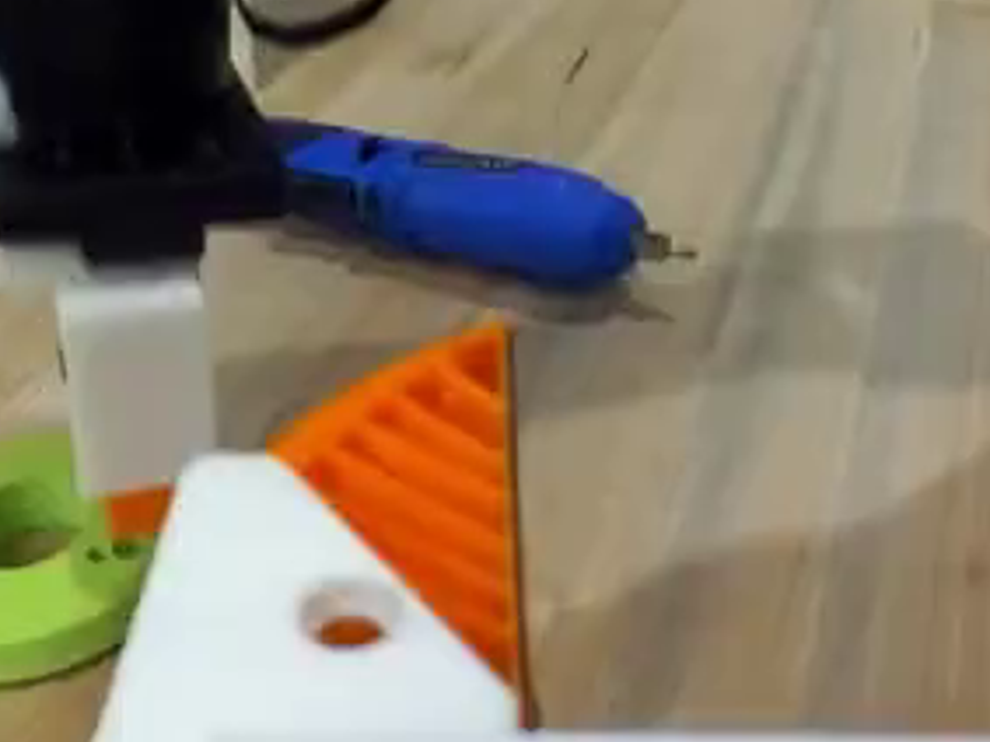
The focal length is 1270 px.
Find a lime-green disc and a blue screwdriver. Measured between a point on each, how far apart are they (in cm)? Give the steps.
Lime-green disc: at (1, 579), depth ≈ 35.1 cm
Blue screwdriver: at (505, 215), depth ≈ 49.1 cm
Offset in the image plane ≈ 17.5 cm
Depth offset = 49.1 - 35.1 = 14.0 cm
Straight-line distance = sqrt(offset in the image plane^2 + depth offset^2) = sqrt(17.5^2 + 14.0^2) = 22.4 cm
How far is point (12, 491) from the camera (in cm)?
38.5
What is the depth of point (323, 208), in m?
0.53
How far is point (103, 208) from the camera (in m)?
0.28
